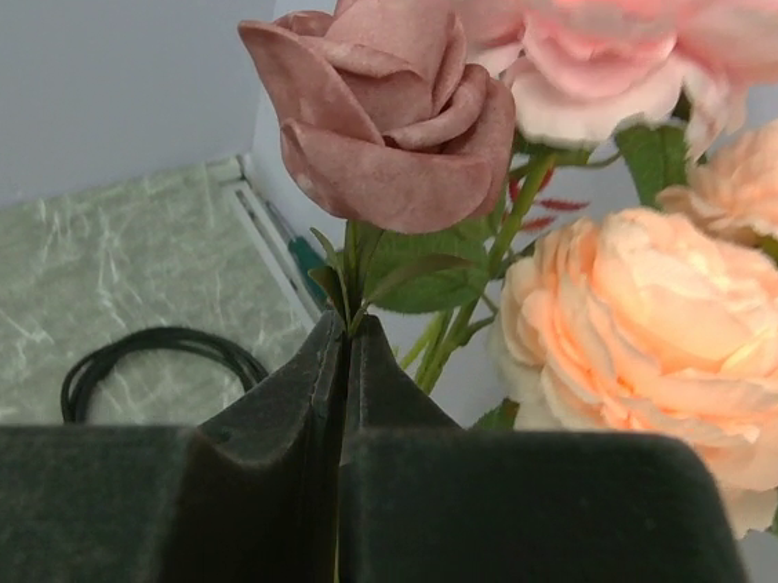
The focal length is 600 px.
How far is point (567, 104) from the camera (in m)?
0.112
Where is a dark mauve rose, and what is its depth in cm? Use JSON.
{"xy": [397, 115], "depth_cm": 10.3}
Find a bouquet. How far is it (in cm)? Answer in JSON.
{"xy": [669, 317], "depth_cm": 11.8}
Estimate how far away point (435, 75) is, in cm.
10.4
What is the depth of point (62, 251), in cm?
53.6
